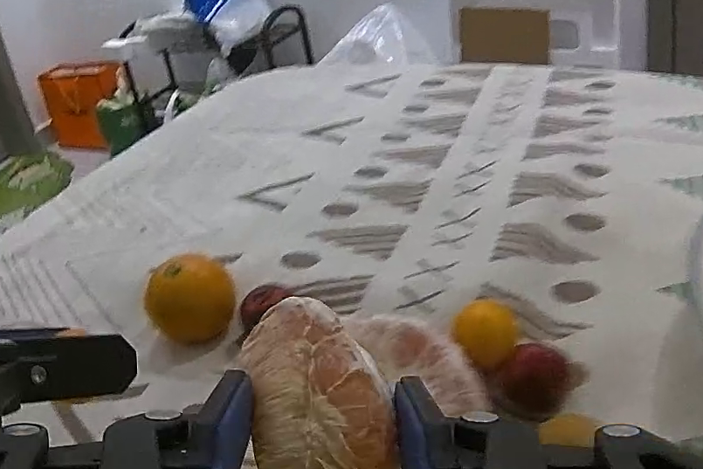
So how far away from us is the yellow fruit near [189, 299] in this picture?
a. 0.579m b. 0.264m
b.
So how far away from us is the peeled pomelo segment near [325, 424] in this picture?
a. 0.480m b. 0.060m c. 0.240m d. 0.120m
d.
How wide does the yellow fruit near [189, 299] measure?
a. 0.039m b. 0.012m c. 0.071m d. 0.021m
a.
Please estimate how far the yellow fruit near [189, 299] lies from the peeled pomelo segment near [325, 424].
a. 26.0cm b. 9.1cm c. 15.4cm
c.
